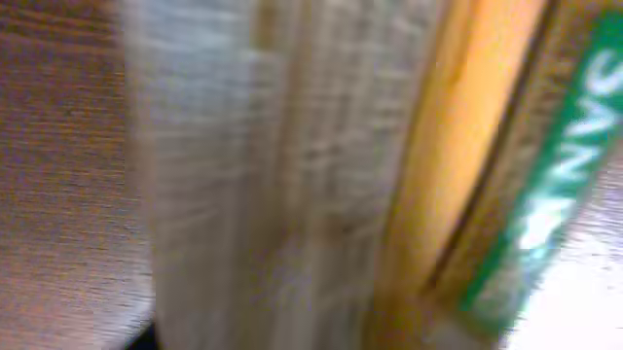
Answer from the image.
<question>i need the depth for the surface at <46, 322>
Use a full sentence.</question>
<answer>The estimated depth of the surface at <46, 322> from the camera is 11.2 centimeters.</answer>
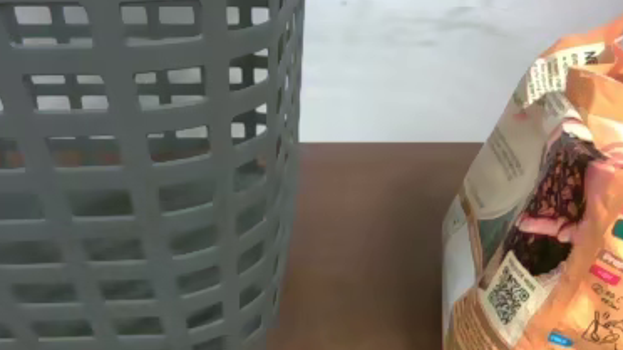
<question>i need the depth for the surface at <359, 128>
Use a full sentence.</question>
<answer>The estimated depth of the surface at <359, 128> from the camera is 62.2 centimeters.</answer>
